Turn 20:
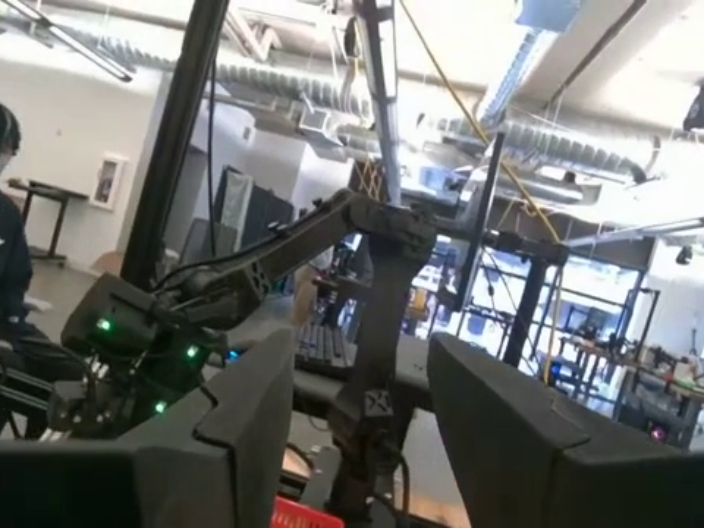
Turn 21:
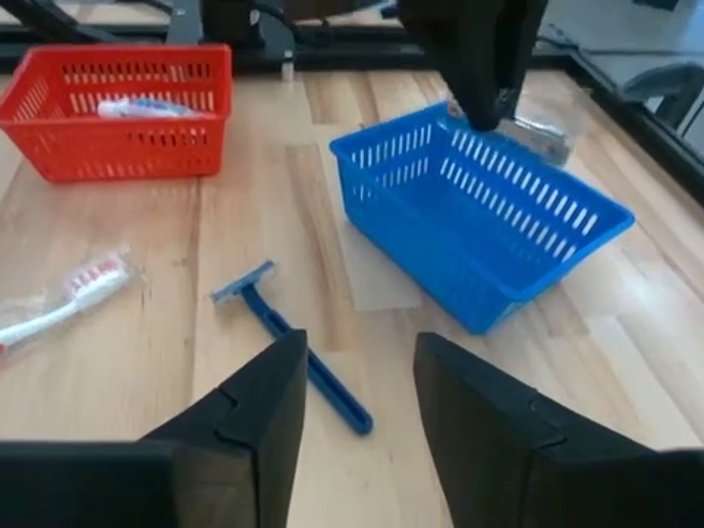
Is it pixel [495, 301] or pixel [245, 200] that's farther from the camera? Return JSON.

{"result": "pixel [245, 200]"}

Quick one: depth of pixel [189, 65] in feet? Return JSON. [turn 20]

{"result_ft": 2.0}

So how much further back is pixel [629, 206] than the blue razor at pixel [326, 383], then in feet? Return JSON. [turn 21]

{"result_ft": 0.5}

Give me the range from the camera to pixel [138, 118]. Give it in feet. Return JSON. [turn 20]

{"result_ft": 15.1}

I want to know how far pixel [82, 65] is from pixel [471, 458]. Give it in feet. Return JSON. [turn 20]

{"result_ft": 18.2}

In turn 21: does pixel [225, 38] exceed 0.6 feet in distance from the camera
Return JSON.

{"result": true}

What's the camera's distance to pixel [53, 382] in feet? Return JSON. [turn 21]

{"result_ft": 0.8}

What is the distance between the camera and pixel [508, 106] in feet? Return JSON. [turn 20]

{"result_ft": 13.4}

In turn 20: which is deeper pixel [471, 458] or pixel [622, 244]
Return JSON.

{"result": "pixel [622, 244]"}

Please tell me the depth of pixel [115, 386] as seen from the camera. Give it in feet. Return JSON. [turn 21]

{"result_ft": 0.8}

